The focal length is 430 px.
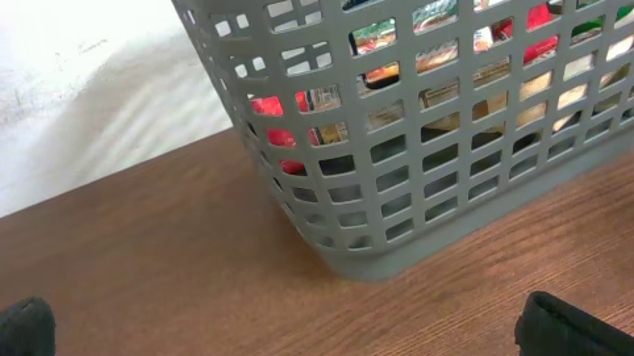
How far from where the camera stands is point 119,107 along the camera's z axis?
1.839 feet

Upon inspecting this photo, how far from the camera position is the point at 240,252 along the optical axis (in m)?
0.39

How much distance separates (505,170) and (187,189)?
35.4cm

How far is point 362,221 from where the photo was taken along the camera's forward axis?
28.9cm

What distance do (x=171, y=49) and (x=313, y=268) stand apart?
36.5cm

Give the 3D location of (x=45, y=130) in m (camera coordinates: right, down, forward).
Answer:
(-0.354, -0.062, 0.542)

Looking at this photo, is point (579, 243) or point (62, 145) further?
point (62, 145)

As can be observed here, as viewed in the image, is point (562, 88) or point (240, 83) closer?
point (240, 83)

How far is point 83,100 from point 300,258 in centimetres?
37.6

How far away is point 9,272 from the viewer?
454 mm

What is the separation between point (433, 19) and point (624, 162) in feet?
0.85

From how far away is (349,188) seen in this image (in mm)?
272

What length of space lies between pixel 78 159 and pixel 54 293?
22.9 cm

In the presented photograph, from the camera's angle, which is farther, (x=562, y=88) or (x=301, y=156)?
(x=562, y=88)

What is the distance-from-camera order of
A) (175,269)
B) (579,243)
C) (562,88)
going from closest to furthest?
1. (562,88)
2. (579,243)
3. (175,269)

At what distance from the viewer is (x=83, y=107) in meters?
0.55

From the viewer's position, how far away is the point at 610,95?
1.025 ft

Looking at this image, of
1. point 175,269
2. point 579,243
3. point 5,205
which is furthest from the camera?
point 5,205

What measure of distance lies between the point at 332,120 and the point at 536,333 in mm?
156

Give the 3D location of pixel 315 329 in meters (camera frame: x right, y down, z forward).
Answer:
(-0.002, 0.108, 0.307)

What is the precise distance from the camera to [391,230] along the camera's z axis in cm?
30.4

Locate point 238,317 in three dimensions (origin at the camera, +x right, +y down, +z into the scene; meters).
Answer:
(-0.061, 0.108, 0.331)

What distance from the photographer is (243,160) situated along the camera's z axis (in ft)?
1.75
